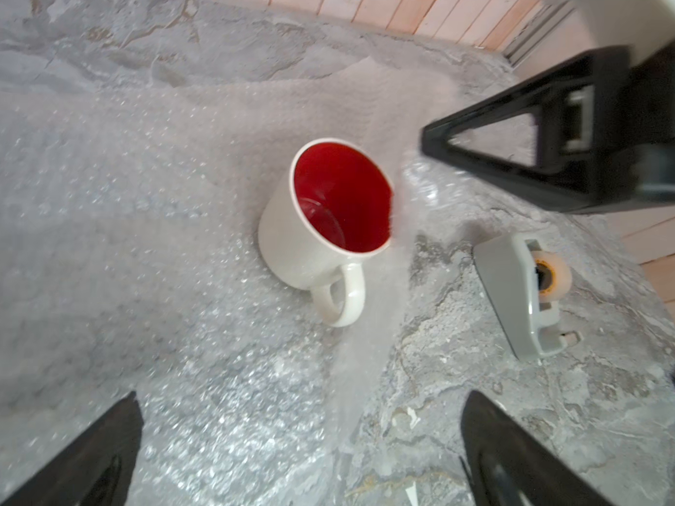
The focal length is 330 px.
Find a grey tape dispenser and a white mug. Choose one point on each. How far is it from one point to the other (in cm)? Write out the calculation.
Grey tape dispenser: at (519, 296), depth ≈ 31.2 cm
White mug: at (286, 237), depth ≈ 22.4 cm
Offset in the image plane ≈ 22.7 cm
Depth offset = 31.2 − 22.4 = 8.8 cm
Total distance = √(offset in the image plane² + depth offset²) = √(22.7² + 8.8²) = 24.3 cm
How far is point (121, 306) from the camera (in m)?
0.209
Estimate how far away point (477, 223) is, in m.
0.384
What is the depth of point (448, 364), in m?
0.287
